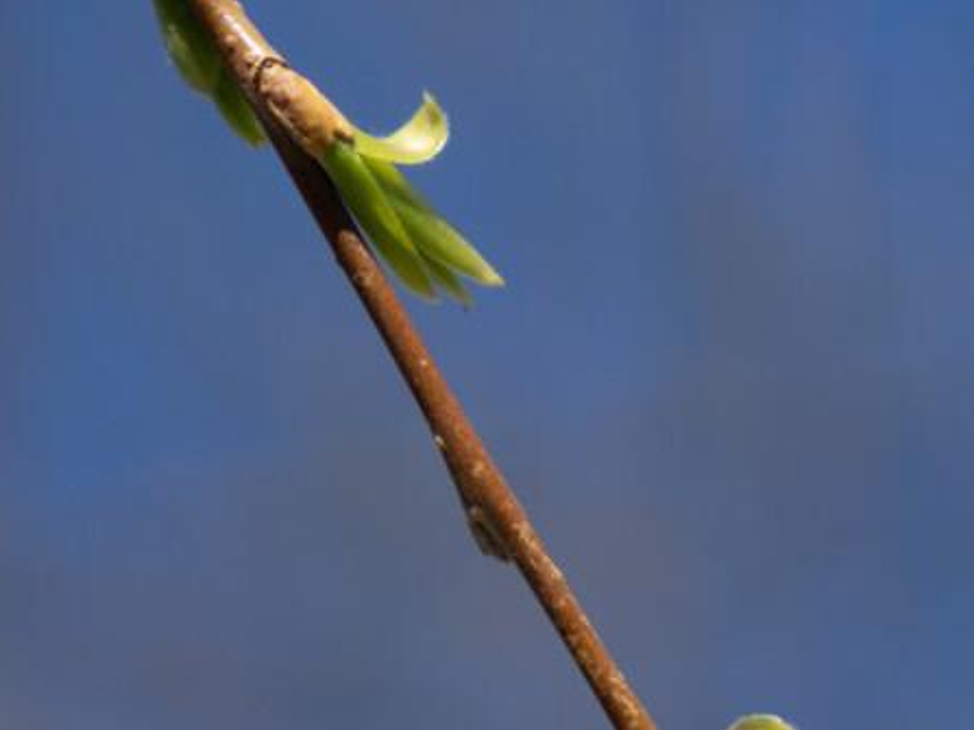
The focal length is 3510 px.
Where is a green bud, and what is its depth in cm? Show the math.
Pixel: (404, 221)
Edge pixels: (336, 142), (467, 299)
Apparent span = √((467 − 336)² + (299 − 142)²) = 204 px
Real span ≈ 1.2 cm
Depth = focal length × real span / apparent span = 3510 × 1.2 / 204 = 20.6 cm
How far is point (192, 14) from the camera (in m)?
0.21
